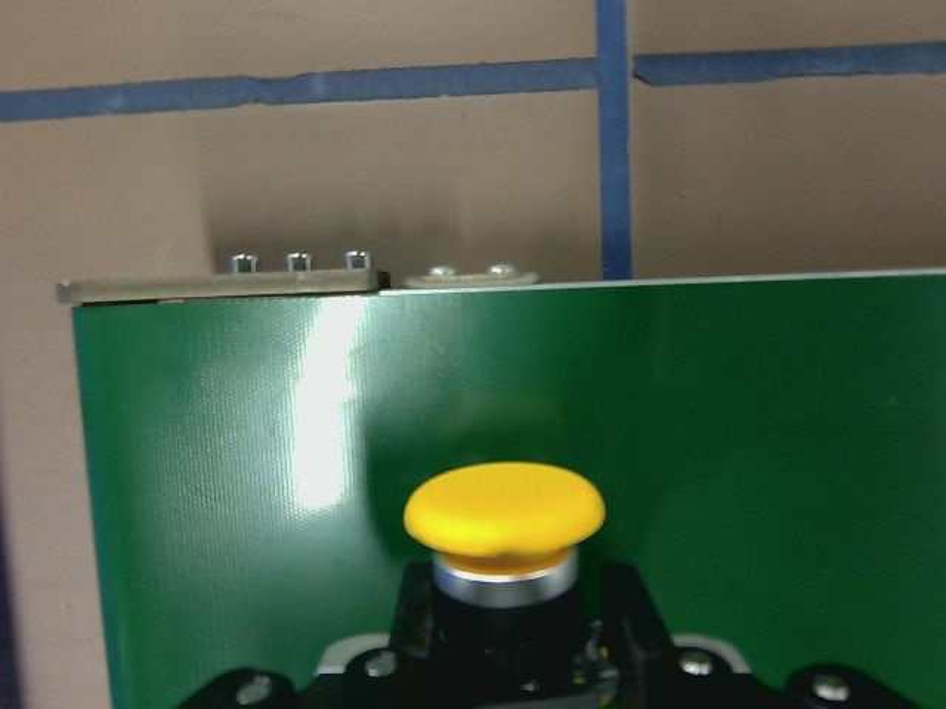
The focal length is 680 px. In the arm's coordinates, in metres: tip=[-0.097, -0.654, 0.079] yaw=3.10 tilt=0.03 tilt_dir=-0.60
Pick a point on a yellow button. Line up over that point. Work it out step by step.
Yellow button: pixel (504, 511)
Where the gripper would land: (529, 602)
Gap right in the image ≈ -0.006 m
Gap up in the image ≈ 0.027 m
Image right, in the arm's axes = (cos(yaw), sin(yaw)) = (cos(3.10), sin(3.10)) = (-0.999, 0.042)
Image up, in the arm's axes = (-sin(yaw), cos(yaw)) = (-0.042, -0.999)
Move = gap right × image right + gap up × image up = -0.006 × (-0.999, 0.042) + 0.027 × (-0.042, -0.999) = (0.005, -0.027) m
New position = tip + move = (-0.097, -0.654) + (0.005, -0.027) = (-0.092, -0.681) m
Distance to move = √(0.005² + (-0.027)²) = 0.027 m
Lined up to begin with (within 0.02 m)? 0.027 ≥ 0.02, so no
